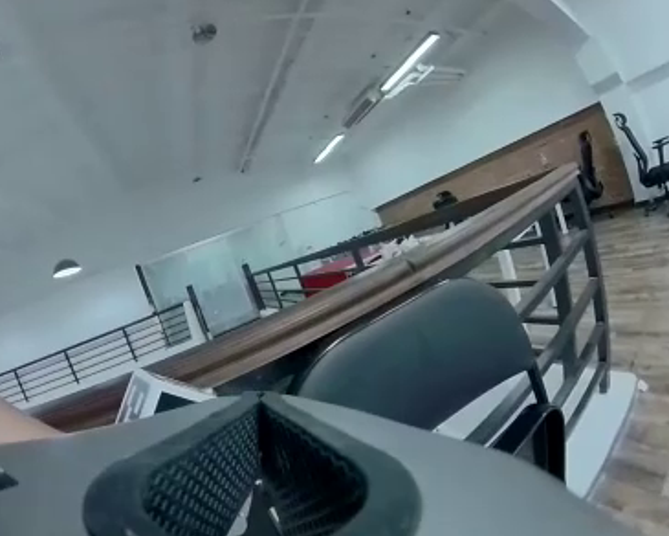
which of the point at <305, 92> and the point at <167, 79> does the camera see from farther away Answer: the point at <305, 92>
Which is the more faraway one, the point at <242, 120> or the point at <231, 358>? Answer: the point at <242, 120>
If you measured from the camera, how much farther would the point at <140, 79> be than the point at <116, 59>? Answer: 0.42 meters
I want to know how far the point at <167, 79> is from the point at <44, 118>. Answer: 1.55 meters
Find the depth of the point at <44, 118>. Answer: 1.75 meters
how far between the point at <242, 120> and the point at <231, 358> Answer: 4.63 meters
